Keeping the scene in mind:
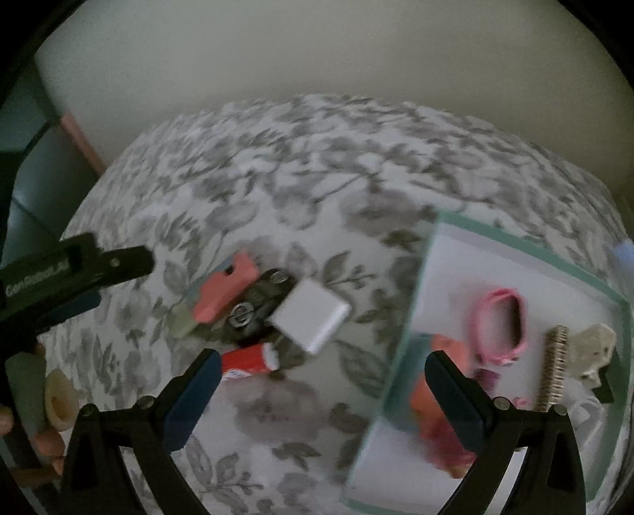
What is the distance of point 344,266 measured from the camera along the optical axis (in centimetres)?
20.6

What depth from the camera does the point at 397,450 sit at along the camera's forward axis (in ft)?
0.446

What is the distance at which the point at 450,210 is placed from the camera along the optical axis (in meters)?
0.207

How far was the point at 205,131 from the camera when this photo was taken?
1.262 feet

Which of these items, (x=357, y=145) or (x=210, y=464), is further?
(x=357, y=145)

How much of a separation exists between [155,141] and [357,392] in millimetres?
685

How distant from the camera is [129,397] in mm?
177

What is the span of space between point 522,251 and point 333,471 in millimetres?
242

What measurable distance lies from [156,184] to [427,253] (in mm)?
425

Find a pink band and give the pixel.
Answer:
[501,327]

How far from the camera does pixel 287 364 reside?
17.8cm

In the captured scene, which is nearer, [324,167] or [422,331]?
[422,331]

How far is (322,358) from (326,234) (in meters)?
0.111

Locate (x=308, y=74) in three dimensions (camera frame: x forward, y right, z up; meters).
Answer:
(0.360, -0.025, 0.409)

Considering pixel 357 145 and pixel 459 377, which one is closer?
pixel 459 377

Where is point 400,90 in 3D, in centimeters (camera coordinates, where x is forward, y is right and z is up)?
(33.3, 14.7, 35.0)

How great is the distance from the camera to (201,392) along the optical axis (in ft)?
0.259

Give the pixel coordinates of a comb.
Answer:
[553, 369]

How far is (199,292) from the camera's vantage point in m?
0.196

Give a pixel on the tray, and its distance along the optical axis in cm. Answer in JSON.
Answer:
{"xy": [527, 254], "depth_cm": 16.5}
